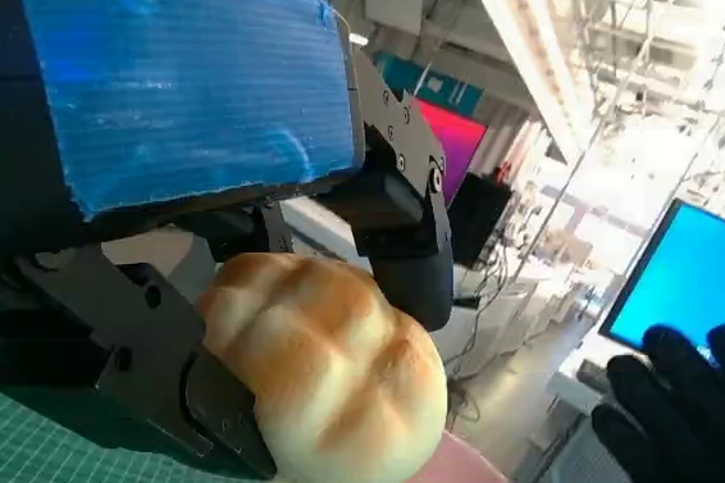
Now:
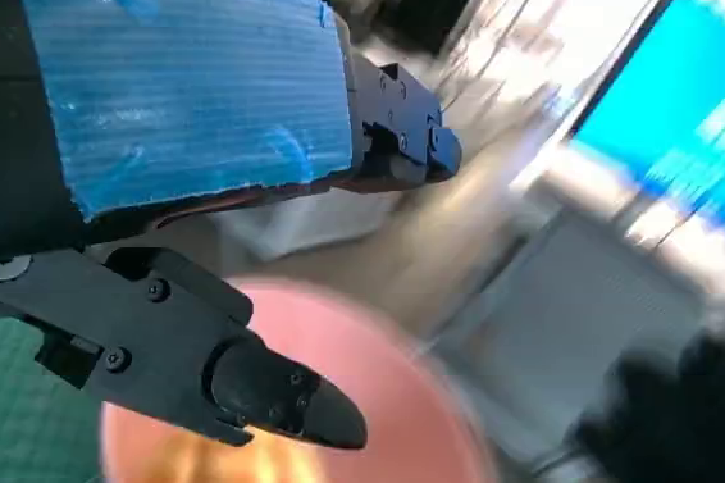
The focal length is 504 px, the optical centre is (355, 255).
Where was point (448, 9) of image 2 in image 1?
[485, 219]
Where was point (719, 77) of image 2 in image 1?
out of view
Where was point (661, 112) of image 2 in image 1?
[689, 303]
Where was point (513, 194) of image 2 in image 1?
[560, 376]
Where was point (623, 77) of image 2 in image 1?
[648, 273]
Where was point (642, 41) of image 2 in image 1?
[659, 244]
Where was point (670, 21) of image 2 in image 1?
[680, 228]
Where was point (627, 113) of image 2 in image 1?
[657, 304]
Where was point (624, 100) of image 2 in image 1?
[653, 293]
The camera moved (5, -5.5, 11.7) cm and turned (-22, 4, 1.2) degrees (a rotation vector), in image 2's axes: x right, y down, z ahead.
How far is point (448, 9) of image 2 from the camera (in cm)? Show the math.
In image 1: (485, 219)
Lens distortion: small
Without the rotation = (485, 219) rotated by (22, -4, -1.2) degrees = (457, 8)
Shift in x = 457 − 448 = 9 px, too small to triangulate
Depth by eye ≈ 167.8 cm
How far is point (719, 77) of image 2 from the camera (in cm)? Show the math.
In image 1: out of view, so can't triangulate
Depth by eye ≈ 100.0 cm
